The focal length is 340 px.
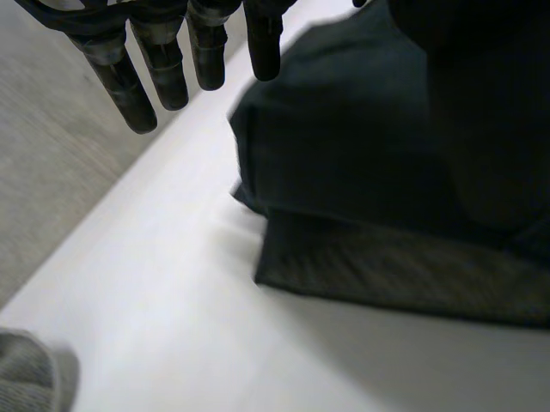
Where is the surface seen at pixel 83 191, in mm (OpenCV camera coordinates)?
(-341, -30, 595)

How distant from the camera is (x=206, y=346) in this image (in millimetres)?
212

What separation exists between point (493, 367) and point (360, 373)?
55 mm

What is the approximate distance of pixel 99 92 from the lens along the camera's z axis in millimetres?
583

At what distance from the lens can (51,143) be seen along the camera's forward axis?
55.5 cm

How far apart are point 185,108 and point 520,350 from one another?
65.3cm

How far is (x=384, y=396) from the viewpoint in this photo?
14.7 centimetres

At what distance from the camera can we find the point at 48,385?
251 millimetres

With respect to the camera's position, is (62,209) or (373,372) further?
(62,209)

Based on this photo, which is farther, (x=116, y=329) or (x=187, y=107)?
(x=187, y=107)

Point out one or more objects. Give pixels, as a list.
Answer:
- garment (360, 147)

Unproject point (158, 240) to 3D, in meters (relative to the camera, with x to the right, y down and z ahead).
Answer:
(-0.120, 0.033, 0.345)

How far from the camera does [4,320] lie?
0.500 meters

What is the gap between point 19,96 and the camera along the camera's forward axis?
520 mm

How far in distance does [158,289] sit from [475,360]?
0.234 meters

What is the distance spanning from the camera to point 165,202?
1.308ft

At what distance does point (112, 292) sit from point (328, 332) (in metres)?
0.248

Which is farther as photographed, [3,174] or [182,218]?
[3,174]
